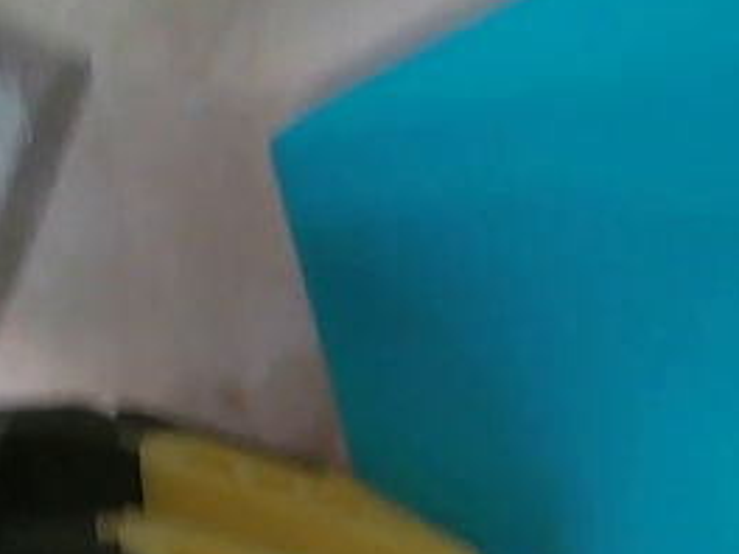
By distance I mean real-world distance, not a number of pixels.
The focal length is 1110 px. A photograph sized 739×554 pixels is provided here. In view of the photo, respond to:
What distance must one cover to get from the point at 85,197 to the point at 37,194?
0.488 feet

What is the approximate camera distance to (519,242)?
18.7 cm

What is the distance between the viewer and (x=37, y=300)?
277mm

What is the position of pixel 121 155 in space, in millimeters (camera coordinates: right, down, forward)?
(-57, -27, 257)

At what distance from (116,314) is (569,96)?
0.402ft

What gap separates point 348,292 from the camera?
0.210 m

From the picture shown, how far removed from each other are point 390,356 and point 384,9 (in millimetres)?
63

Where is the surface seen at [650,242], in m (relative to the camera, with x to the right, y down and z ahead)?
(0.043, -0.005, 0.172)

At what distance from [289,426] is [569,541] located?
2.59 inches

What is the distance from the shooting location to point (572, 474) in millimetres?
176

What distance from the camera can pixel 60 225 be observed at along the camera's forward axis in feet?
0.895

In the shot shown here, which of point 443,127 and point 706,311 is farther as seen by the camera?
point 443,127

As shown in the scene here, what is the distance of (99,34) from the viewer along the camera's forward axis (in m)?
0.266

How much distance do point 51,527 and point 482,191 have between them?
0.304 feet

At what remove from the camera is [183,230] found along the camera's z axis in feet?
0.795

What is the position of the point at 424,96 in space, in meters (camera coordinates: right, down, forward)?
(0.010, -0.031, 0.202)

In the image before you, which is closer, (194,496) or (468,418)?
(194,496)

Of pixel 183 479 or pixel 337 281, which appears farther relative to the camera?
pixel 337 281

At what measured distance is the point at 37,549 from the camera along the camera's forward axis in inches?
5.27

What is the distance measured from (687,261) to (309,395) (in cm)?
8.0

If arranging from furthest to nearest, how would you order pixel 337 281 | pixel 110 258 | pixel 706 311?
pixel 110 258 → pixel 337 281 → pixel 706 311

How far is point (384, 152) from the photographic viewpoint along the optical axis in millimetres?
207

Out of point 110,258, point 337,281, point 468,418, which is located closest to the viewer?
point 468,418
